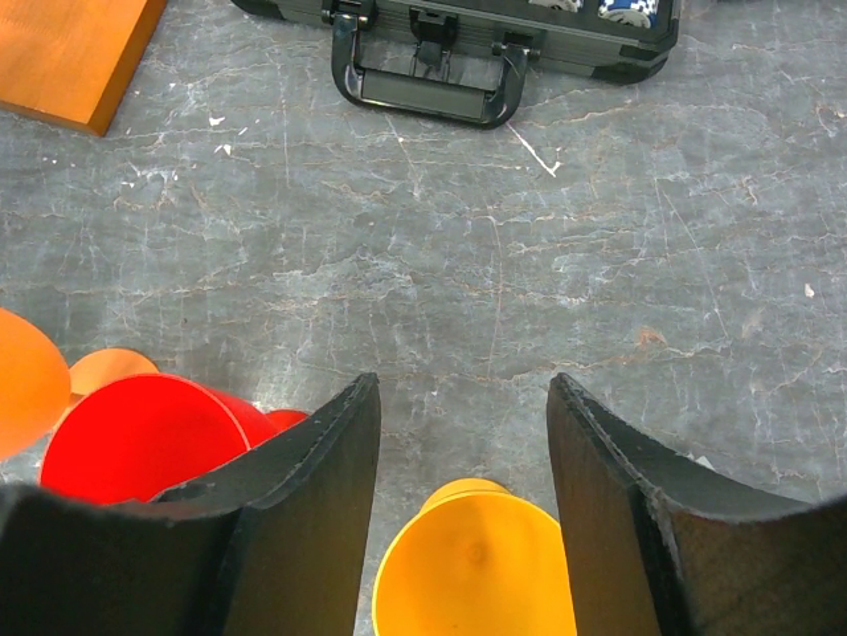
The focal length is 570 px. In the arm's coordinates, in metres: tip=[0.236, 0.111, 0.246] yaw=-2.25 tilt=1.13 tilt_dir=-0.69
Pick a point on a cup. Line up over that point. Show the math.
Cup: pixel (470, 579)
Spot straight below the gripper: (460, 430)
Error right in the image ≈ 0.004 m
Error up in the image ≈ -0.064 m
Image right, in the arm's axes = (cos(yaw), sin(yaw)) = (cos(-2.25), sin(-2.25)) = (-0.628, -0.778)
Image up, in the arm's axes = (-sin(yaw), cos(yaw)) = (0.778, -0.628)
Move = error right · image right + error up · image up = 0.004 · (-0.628, -0.778) + (-0.064) · (0.778, -0.628) = (-0.052, 0.037) m
Target = tip + move = (0.236, 0.111) + (-0.052, 0.037) = (0.184, 0.148) m
Length of the move = √((-0.052)² + 0.037²) = 0.064 m
Lined up to begin with (within 0.02 m)? 0.064 ≥ 0.02, so no
